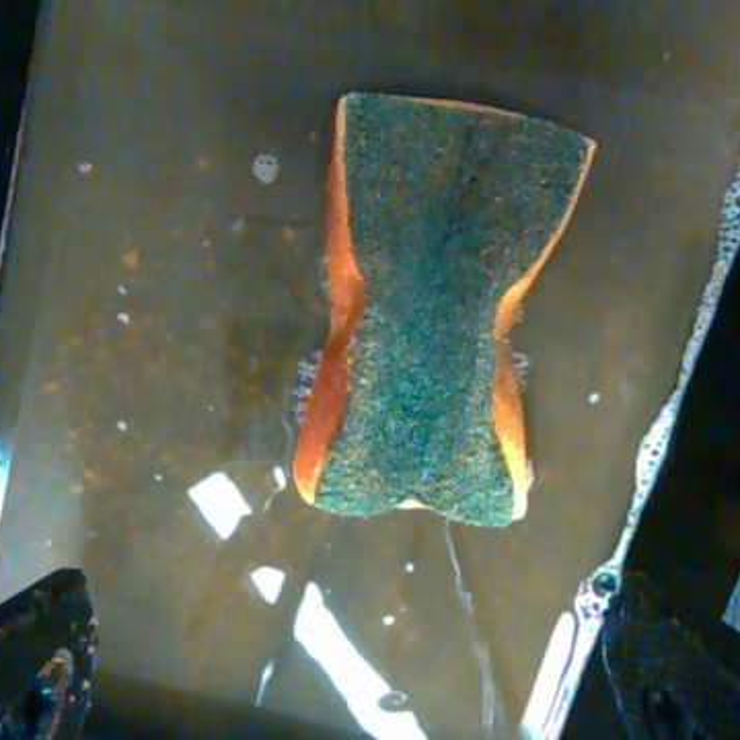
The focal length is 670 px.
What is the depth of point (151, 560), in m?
0.178
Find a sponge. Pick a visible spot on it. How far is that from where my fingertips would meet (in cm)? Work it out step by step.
Where the fingertips would meet: at (344, 608), depth ≈ 9.5 cm
Sponge: at (455, 173), depth ≈ 13.2 cm
Forward = object depth - fingertip depth = 13.2 - 9.5 = 3.7 cm
Right of the fingertips ≈ 2.2 cm
Down from the fingertips ≈ -7.3 cm
Total distance = sqrt(forward^2 + right^2 + down^2) = sqrt(3.7^2 + 2.2^2 + (-7.3)^2) = 8.5 cm
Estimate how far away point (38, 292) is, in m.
0.164
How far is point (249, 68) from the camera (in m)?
0.154
